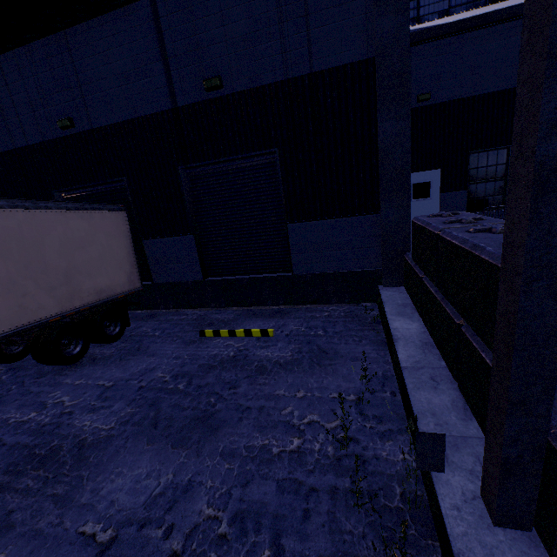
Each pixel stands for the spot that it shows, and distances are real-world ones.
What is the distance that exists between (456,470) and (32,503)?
4843mm

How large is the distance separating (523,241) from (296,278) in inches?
268

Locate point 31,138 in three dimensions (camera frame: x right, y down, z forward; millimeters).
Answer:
(-8056, -4561, 9094)

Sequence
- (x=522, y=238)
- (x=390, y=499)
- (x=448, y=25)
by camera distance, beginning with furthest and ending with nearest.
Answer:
(x=448, y=25)
(x=390, y=499)
(x=522, y=238)

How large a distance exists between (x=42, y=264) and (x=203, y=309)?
17.6ft

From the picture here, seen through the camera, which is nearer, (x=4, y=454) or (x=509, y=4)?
(x=4, y=454)

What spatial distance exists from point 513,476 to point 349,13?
8.43 meters

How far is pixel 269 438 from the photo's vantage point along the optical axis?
13.0 ft

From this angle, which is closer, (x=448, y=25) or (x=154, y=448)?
(x=154, y=448)

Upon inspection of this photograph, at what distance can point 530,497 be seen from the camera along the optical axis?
2.07 metres

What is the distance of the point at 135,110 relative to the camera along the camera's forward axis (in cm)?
799

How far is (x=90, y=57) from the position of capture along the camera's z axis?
309 inches

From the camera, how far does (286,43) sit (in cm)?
663

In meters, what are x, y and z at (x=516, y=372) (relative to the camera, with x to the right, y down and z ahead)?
(1.56, 0.61, 1.82)

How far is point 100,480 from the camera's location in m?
3.59

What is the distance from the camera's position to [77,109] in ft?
27.6

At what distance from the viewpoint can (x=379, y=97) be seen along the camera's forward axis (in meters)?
6.36

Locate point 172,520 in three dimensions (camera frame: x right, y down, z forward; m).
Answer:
(-1.14, 2.60, 2.99)

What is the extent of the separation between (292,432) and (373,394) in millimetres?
1528

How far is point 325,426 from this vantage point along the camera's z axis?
4.06 metres

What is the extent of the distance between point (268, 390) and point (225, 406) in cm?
79

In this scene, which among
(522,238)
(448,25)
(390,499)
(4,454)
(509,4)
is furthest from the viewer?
(509,4)
